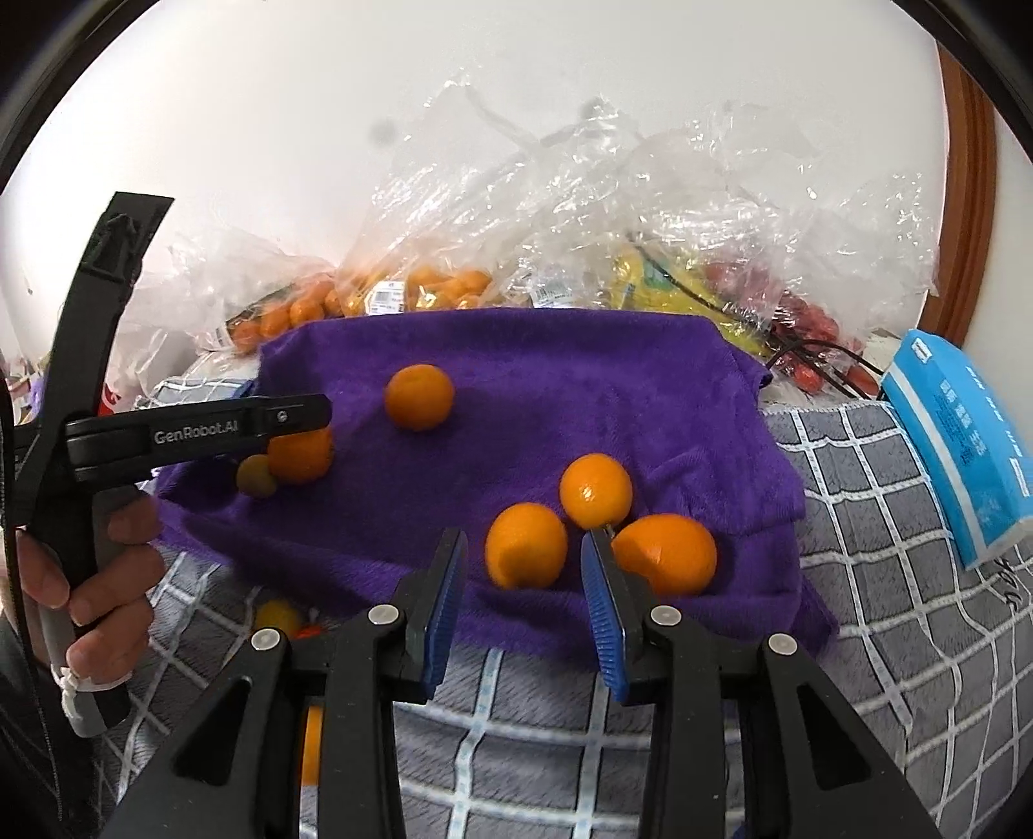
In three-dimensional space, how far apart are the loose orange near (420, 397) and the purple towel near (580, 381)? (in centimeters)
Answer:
roughly 10.2 centimeters
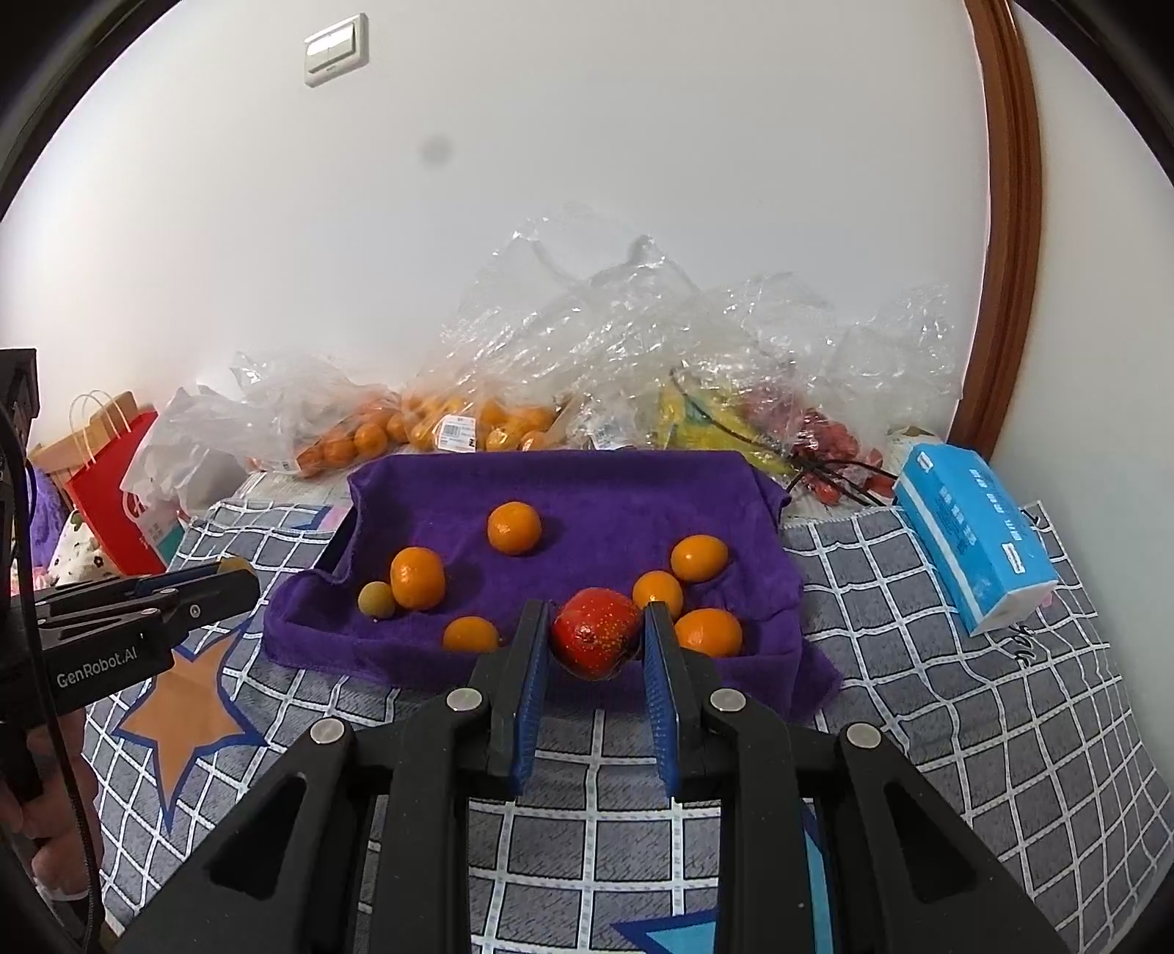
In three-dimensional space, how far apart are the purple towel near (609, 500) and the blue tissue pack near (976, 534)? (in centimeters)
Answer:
roughly 29.7 centimeters
